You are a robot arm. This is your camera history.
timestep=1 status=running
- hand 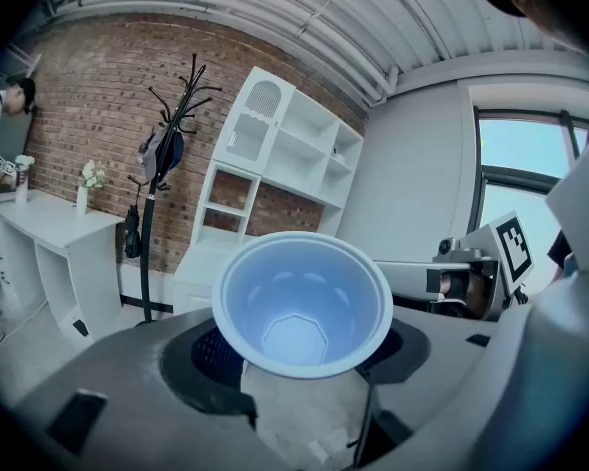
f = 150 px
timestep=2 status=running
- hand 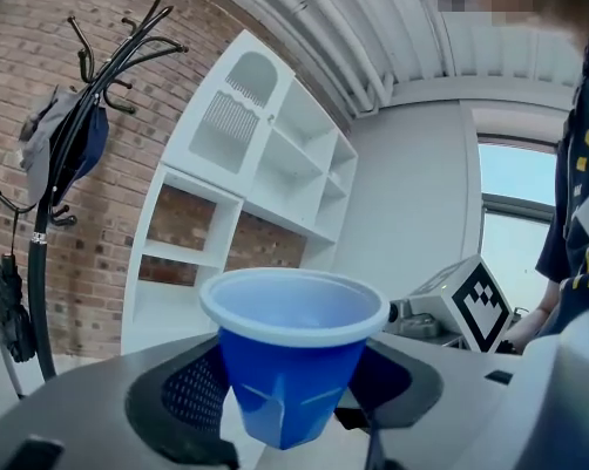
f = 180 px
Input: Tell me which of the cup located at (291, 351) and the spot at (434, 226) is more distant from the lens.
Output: the spot at (434, 226)
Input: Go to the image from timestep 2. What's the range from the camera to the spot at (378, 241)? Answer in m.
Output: about 1.21 m
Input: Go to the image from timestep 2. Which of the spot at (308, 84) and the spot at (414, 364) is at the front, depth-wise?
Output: the spot at (414, 364)
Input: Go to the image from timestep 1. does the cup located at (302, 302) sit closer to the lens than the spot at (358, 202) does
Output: yes
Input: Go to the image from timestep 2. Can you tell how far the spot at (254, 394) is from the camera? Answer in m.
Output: about 0.06 m
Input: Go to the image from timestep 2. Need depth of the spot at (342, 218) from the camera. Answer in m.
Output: about 1.14 m
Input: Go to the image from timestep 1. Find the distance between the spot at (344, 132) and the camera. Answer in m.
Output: about 1.07 m
